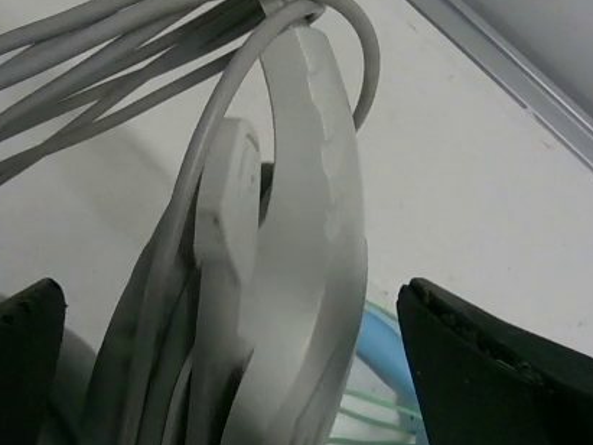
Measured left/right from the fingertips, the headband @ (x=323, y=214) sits 2.0 cm to the right.
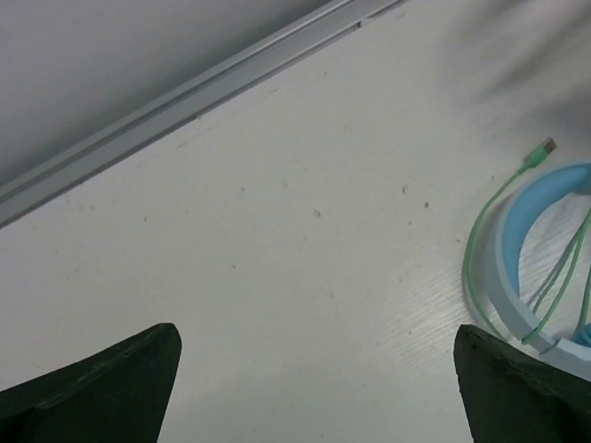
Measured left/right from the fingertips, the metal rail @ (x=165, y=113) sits 17.8 cm to the left.
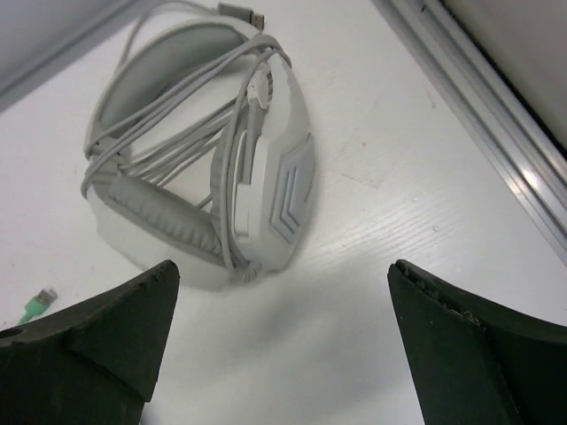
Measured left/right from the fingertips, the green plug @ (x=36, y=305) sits 23.4 cm to the left.
